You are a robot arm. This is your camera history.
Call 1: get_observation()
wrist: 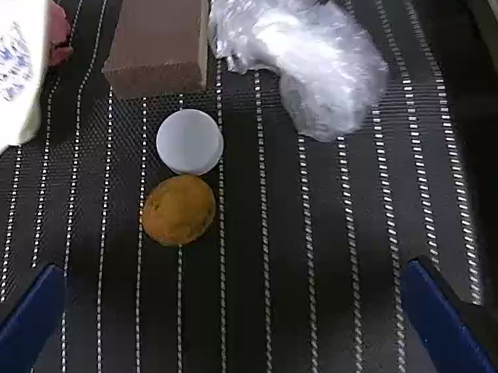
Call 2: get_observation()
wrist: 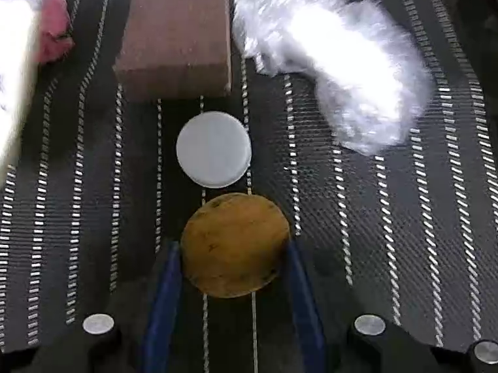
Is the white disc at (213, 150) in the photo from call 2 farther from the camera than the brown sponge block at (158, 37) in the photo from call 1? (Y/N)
N

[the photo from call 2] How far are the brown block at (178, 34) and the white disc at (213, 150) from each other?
54 mm

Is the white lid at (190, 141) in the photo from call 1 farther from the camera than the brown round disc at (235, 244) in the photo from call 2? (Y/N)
Y

